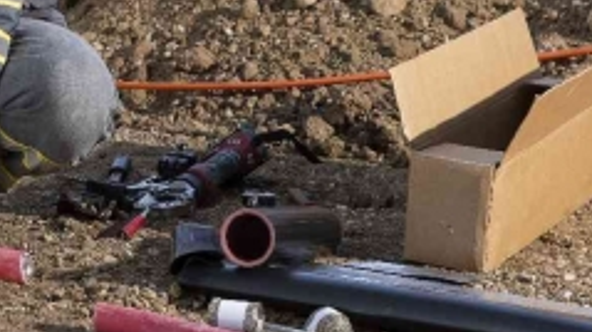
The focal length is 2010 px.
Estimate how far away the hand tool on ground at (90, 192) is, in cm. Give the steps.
Edges: (55, 203), (126, 203)
Real span ≈ 17.9 cm
Span in pixels = 126 − 55 = 71 px
Distance = focal length × real span / span in pixels = 2010 × 17.9 / 71 = 506.7 cm
